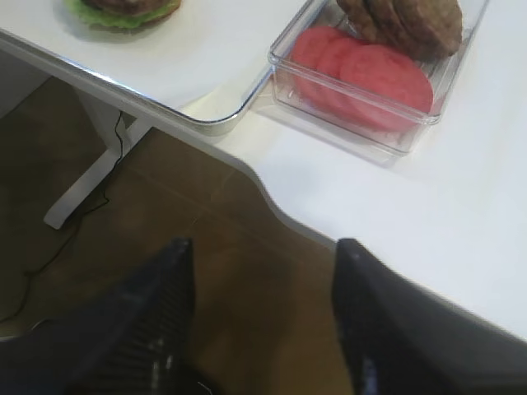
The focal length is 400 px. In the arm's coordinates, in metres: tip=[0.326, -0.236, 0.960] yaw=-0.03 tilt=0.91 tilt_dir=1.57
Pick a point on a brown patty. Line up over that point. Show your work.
Brown patty: pixel (434, 22)
Spot straight below the gripper: (270, 344)
Error right in the image ≈ 0.129 m
Error up in the image ≈ 0.234 m
Image right, in the arm's axes = (cos(yaw), sin(yaw)) = (cos(-0.03), sin(-0.03)) = (1.000, -0.030)
Image up, in the arm's axes = (-sin(yaw), cos(yaw)) = (0.030, 1.000)
Move = error right * image right + error up * image up = 0.129 * (1.000, -0.030) + 0.234 * (0.030, 1.000) = (0.136, 0.230) m
Goal = tip + move = (0.326, -0.236) + (0.136, 0.230) = (0.462, -0.006) m
Distance to move = sqrt(0.136^2 + 0.230^2) = 0.267 m
Lined up before the move (within 0.02 m)? 0.267 >= 0.02, so no
